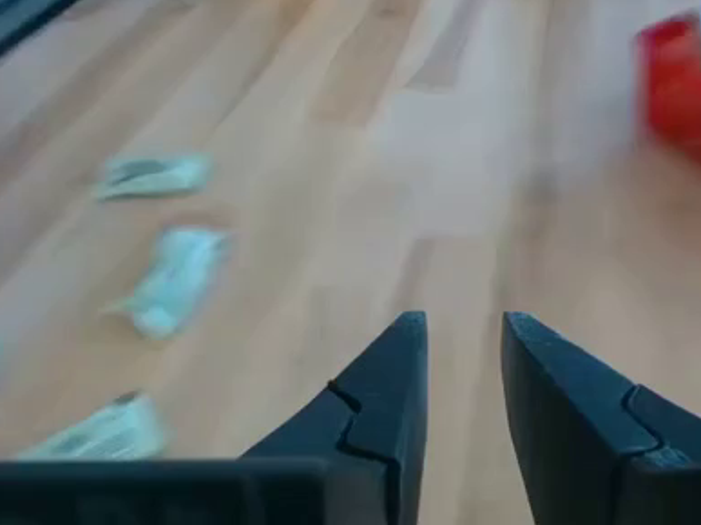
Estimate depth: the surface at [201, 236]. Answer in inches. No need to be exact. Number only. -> 11
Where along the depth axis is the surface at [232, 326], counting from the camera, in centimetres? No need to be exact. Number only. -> 26
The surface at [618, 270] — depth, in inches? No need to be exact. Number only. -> 10
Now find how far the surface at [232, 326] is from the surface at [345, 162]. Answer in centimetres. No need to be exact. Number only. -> 12
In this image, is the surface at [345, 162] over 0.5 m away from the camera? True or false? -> false
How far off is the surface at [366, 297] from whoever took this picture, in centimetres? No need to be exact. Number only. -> 26
